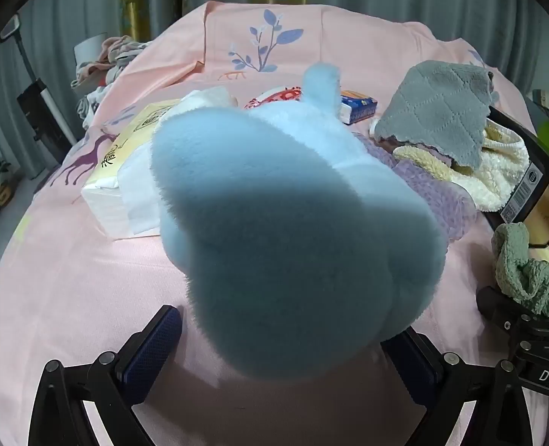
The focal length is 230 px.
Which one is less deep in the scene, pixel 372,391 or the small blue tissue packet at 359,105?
pixel 372,391
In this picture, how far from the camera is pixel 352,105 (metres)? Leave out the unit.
0.235
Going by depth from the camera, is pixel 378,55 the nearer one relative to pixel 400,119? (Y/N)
N
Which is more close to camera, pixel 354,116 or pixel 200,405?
pixel 200,405
